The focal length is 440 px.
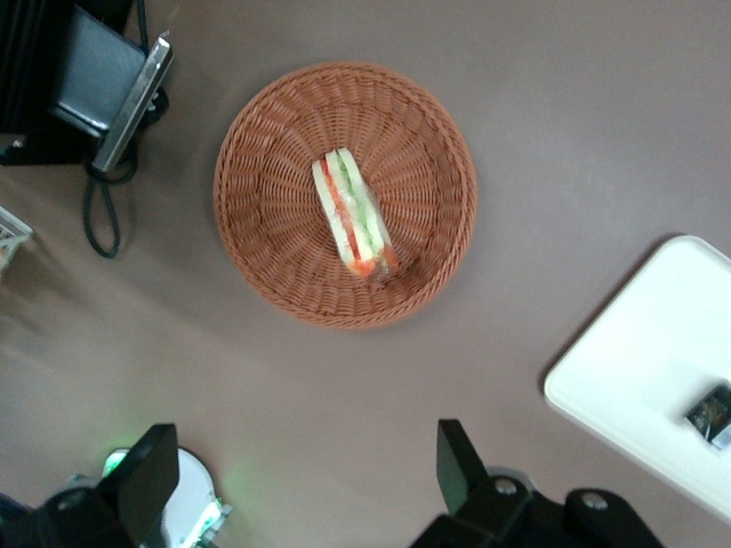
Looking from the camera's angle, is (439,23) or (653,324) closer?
(439,23)

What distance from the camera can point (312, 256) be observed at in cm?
55.8

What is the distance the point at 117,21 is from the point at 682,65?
2.074 feet

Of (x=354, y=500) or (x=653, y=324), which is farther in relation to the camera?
(x=354, y=500)

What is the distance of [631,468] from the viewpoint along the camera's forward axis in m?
0.612

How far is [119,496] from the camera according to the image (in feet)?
0.356

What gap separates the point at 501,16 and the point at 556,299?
33.5 centimetres

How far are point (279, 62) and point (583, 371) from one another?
1.772 feet

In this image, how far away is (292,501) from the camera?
2.224ft

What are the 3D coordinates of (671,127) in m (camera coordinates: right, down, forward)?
(0.339, -0.171, 0.493)

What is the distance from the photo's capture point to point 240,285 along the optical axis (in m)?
0.591

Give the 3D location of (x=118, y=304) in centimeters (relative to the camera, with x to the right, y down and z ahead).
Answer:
(-34.9, 3.4, 61.4)

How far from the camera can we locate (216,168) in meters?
0.499

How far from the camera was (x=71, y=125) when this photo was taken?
49.7 centimetres

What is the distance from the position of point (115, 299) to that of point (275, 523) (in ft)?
1.372

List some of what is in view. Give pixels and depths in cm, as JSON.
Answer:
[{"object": "sandwich", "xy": [354, 212], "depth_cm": 45.5}, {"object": "basket", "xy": [274, 206], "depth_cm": 54.6}]

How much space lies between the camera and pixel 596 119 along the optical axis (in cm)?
49.8

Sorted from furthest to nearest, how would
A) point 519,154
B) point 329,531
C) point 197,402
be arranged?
point 329,531, point 197,402, point 519,154
